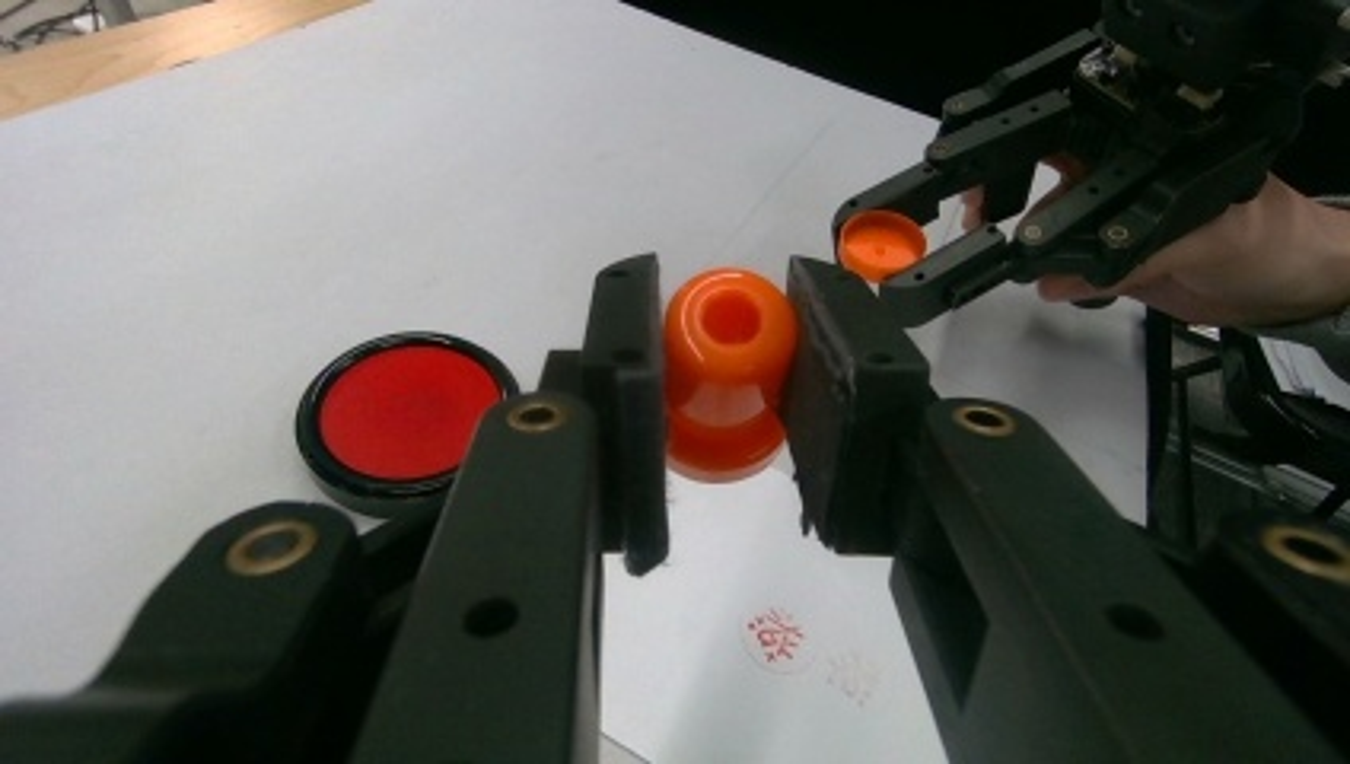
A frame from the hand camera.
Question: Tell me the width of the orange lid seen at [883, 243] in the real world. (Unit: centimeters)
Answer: It's about 2.7 centimeters across.

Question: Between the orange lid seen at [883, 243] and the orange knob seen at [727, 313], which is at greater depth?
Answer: Probably the orange lid.

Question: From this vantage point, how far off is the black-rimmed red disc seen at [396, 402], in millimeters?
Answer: Roughly 221 millimeters.

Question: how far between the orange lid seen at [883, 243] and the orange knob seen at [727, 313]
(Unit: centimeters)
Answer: I'd say 13.8 centimeters.

